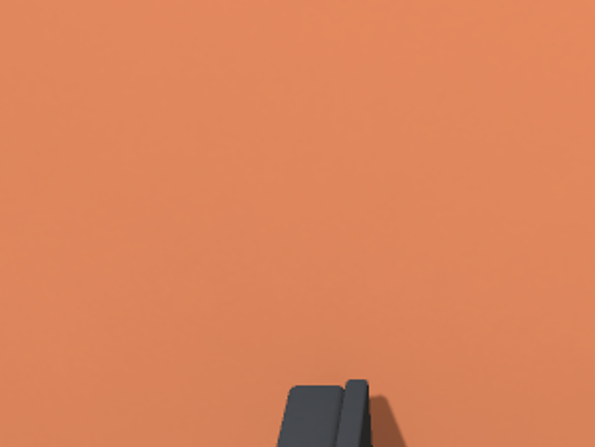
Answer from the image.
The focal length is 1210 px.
Taking depth into account, what's the distance between the surface at [530, 342] and the surface at [131, 267]?
0.037 m
Tell me the distance between the camera and the surface at [530, 342].
0.110 m
Depth to the surface at [588, 350], please.
0.109 m
Give me the depth of the surface at [56, 382].
0.121 m
